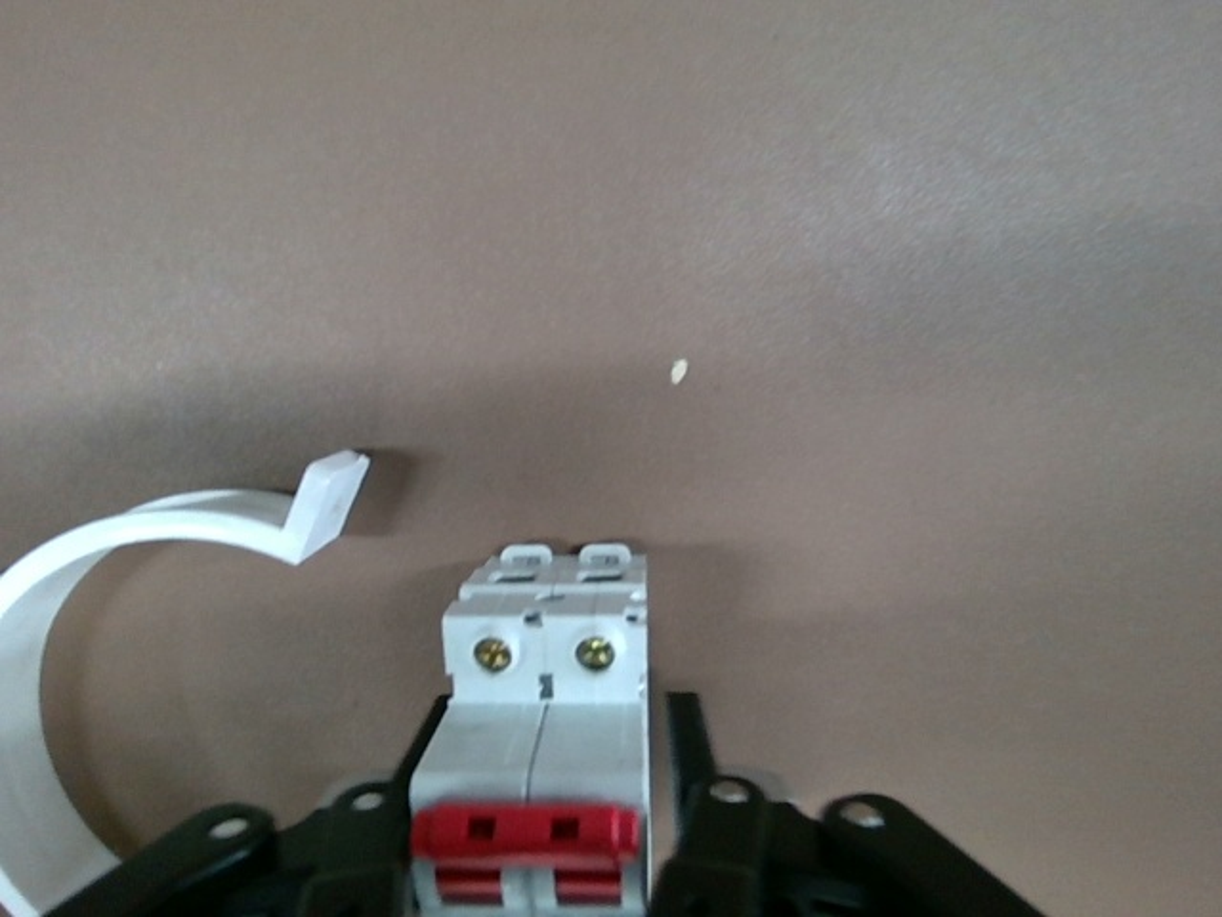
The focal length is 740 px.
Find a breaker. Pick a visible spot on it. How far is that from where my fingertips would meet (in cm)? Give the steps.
Where the fingertips would meet: pixel (566, 730), depth ≈ 16.4 cm
Breaker: pixel (531, 774), depth ≈ 11.0 cm
Ahead = object depth - fingertip depth = 11.0 - 16.4 = -5.4 cm
Right of the fingertips ≈ -0.2 cm
Down from the fingertips ≈ -1.3 cm
Straight-line distance = sqrt(ahead^2 + right^2 + down^2) = sqrt((-5.4)^2 + (-0.2)^2 + (-1.3)^2) = 5.6 cm
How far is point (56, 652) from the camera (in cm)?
17.9
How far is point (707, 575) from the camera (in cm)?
16.9
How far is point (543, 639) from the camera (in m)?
0.126
